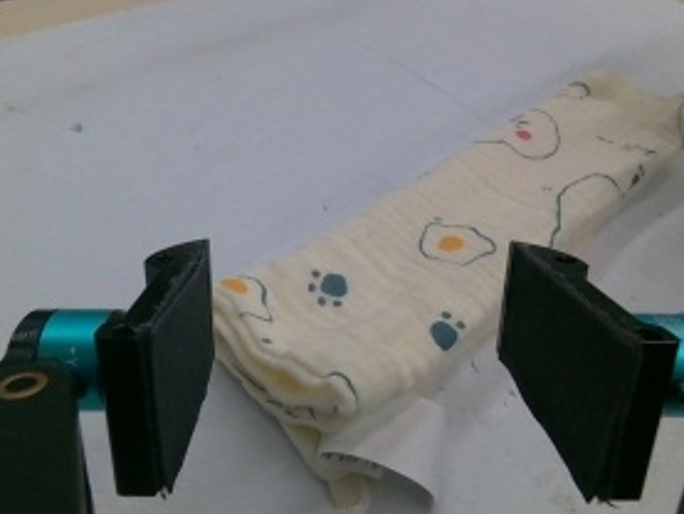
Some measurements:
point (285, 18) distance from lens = 37 centimeters
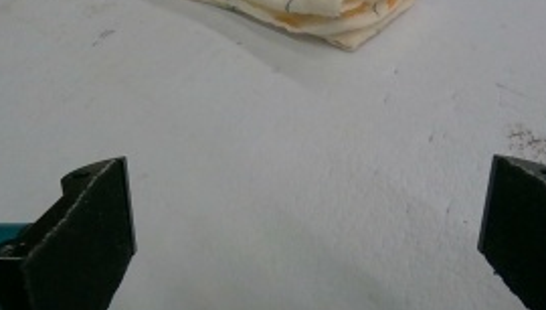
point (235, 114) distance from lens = 20 centimeters
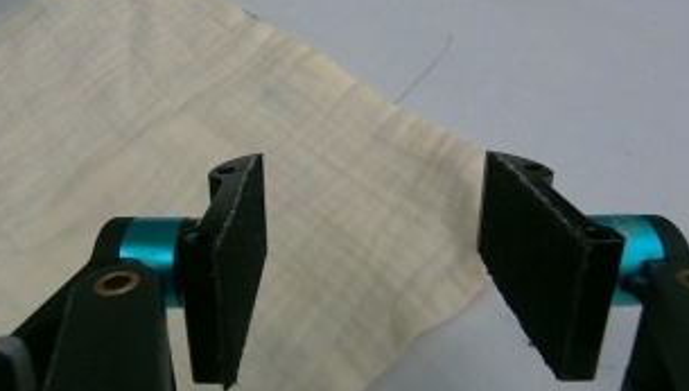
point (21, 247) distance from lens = 19 centimeters
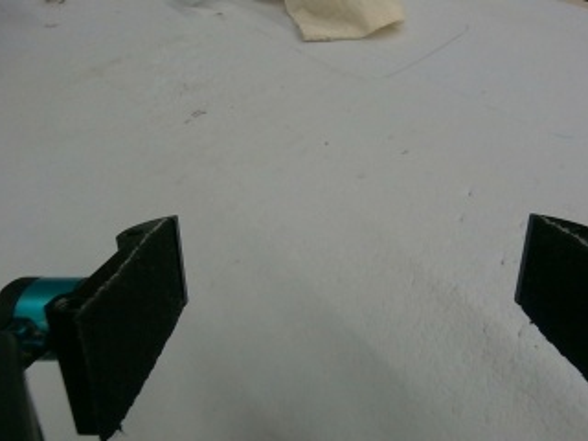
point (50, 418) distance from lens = 13 centimeters
